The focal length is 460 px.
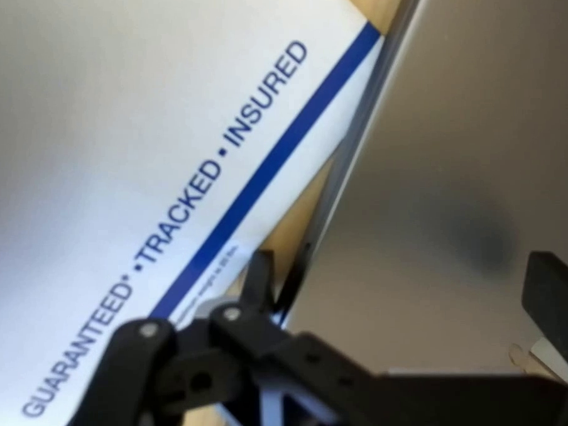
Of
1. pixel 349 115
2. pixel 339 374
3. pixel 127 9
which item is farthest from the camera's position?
pixel 349 115

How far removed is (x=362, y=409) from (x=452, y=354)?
13.1 centimetres

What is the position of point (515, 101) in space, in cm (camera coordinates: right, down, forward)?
(7.9, -3.8, 15.3)

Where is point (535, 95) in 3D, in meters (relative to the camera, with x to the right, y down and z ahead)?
(0.087, -0.041, 0.154)

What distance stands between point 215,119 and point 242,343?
6.6 centimetres

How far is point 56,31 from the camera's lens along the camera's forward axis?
0.12m

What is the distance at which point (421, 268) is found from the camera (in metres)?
0.17

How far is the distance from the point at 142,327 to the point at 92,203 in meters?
0.05

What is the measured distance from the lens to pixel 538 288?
5.83 inches

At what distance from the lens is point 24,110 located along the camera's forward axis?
122 mm

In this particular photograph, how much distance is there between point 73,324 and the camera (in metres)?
0.15

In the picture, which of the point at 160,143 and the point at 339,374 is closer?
the point at 339,374

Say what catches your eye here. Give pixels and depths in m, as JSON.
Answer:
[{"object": "laptop", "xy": [472, 134], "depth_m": 0.154}]

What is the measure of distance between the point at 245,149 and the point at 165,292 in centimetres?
5.3

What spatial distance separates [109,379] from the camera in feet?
0.30

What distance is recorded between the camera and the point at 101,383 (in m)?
0.09

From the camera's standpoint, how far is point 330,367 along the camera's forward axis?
8.8 centimetres
